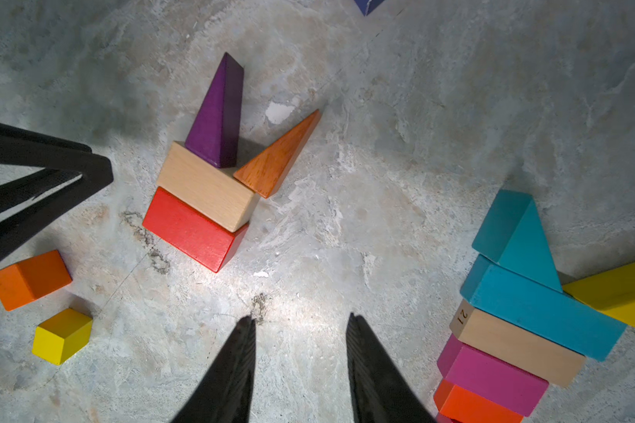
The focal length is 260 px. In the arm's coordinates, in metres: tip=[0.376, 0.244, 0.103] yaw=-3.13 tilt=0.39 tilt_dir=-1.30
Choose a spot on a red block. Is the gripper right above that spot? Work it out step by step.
Red block: pixel (178, 224)
Going straight down, the gripper lands at: (311, 264)
Error right in the picture: about -0.085 m
Error up in the picture: about 0.030 m
Picture right, in the arm's axes = (cos(yaw), sin(yaw)) = (cos(-3.13), sin(-3.13)) = (-1.000, -0.012)
Picture up, in the arm's axes = (-sin(yaw), cos(yaw)) = (0.012, -1.000)
Move = error right * picture right + error up * picture up = -0.085 * (-1.000, -0.012) + 0.030 * (0.012, -1.000) = (0.085, -0.029) m
Goal = tip + move = (0.376, 0.244) + (0.085, -0.029) = (0.461, 0.215) m
Distance to move = sqrt(0.085^2 + (-0.029)^2) = 0.090 m
Lined up (within 0.02 m)? 0.090 >= 0.02, so no
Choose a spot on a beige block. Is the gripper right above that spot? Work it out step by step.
Beige block: pixel (204, 186)
Going straight down, the gripper lands at: (311, 264)
Error right in the picture: about -0.067 m
Error up in the picture: about 0.054 m
Picture right, in the arm's axes = (cos(yaw), sin(yaw)) = (cos(-3.13), sin(-3.13)) = (-1.000, -0.012)
Picture up, in the arm's axes = (-sin(yaw), cos(yaw)) = (0.012, -1.000)
Move = error right * picture right + error up * picture up = -0.067 * (-1.000, -0.012) + 0.054 * (0.012, -1.000) = (0.068, -0.053) m
Goal = tip + move = (0.376, 0.244) + (0.068, -0.053) = (0.444, 0.191) m
Distance to move = sqrt(0.068^2 + (-0.053)^2) = 0.086 m
Lined up (within 0.02 m)? 0.086 >= 0.02, so no
